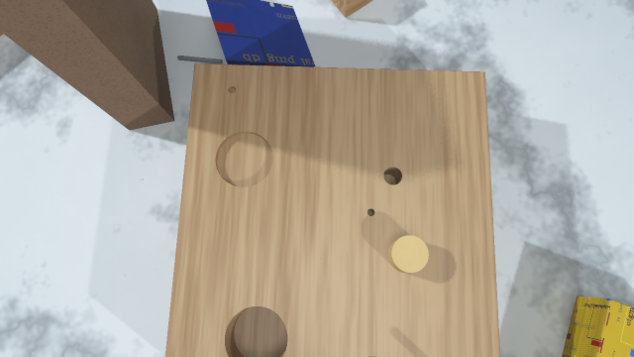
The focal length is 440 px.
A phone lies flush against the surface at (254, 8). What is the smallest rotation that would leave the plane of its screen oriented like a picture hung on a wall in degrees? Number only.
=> 51
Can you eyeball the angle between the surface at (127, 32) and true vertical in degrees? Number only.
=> 0
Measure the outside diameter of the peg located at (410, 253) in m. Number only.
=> 0.02
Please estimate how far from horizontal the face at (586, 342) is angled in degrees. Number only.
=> 90
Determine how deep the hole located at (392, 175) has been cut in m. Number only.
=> 0.02
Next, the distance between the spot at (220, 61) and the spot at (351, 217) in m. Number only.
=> 0.18
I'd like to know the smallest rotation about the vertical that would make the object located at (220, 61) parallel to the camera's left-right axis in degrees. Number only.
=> 6
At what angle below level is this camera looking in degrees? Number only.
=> 77
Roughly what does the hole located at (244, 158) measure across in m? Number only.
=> 0.04
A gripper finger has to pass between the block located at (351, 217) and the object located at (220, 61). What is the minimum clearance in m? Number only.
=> 0.03
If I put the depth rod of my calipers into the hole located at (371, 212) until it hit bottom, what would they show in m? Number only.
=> 0.01
